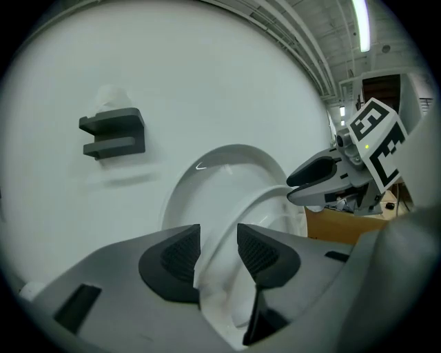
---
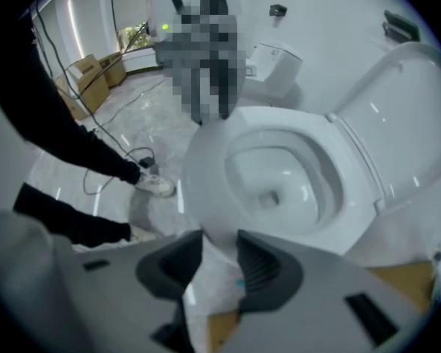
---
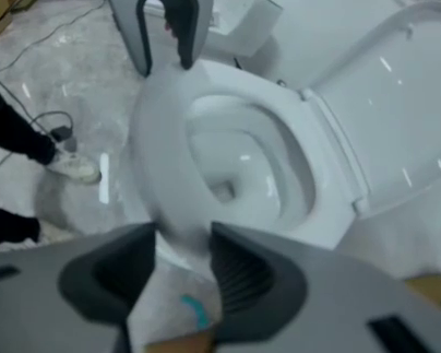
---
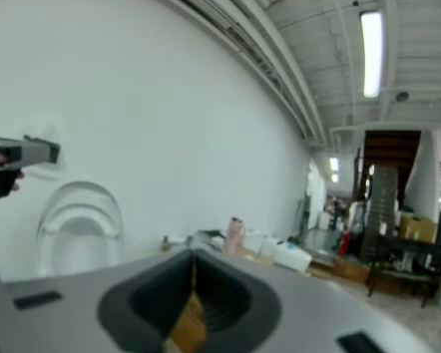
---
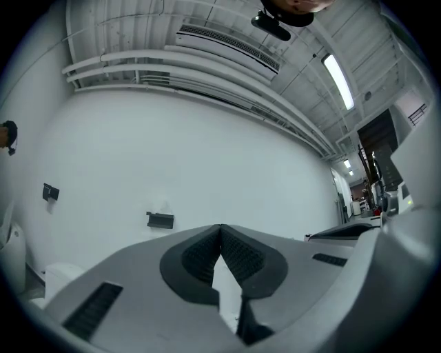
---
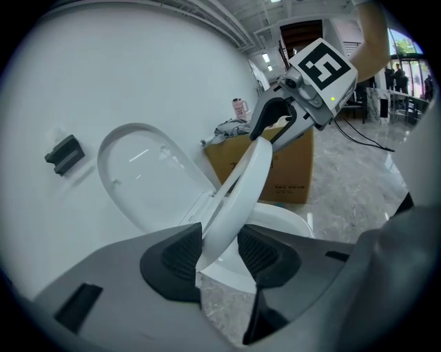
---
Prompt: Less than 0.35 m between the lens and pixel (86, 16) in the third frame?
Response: No

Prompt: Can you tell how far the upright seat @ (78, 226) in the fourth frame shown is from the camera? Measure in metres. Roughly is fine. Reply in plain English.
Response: Looks like 0.42 m.

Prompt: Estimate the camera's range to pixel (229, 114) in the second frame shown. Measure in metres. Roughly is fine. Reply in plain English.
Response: 0.17 m.

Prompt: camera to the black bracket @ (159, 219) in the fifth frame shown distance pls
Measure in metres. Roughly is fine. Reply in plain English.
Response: It's 0.62 m away.

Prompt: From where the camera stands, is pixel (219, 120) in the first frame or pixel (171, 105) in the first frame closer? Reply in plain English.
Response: pixel (171, 105) in the first frame

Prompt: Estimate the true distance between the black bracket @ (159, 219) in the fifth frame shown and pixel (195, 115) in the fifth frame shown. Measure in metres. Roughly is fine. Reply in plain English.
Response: The distance is about 1.14 m.

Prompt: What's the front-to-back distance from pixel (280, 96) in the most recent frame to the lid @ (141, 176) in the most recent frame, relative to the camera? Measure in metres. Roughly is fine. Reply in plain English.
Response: That's about 0.23 m.

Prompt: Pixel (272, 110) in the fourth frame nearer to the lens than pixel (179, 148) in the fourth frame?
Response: No

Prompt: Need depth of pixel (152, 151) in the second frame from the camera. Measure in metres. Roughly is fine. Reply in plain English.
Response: It's about 0.67 m away.

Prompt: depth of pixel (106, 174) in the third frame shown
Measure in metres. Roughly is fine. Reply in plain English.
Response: It's about 0.56 m away.

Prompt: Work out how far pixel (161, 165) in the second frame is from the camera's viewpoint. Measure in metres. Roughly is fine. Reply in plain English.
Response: Depth: 0.64 m.

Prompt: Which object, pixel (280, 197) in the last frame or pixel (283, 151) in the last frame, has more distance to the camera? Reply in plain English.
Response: pixel (280, 197) in the last frame

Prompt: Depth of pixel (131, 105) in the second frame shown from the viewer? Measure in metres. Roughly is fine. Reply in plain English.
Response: It's 0.88 m away.

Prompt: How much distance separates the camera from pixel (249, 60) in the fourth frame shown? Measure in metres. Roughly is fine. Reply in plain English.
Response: Approximately 1.42 m.

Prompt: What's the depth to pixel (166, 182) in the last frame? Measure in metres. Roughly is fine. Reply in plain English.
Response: 0.44 m, roughly.

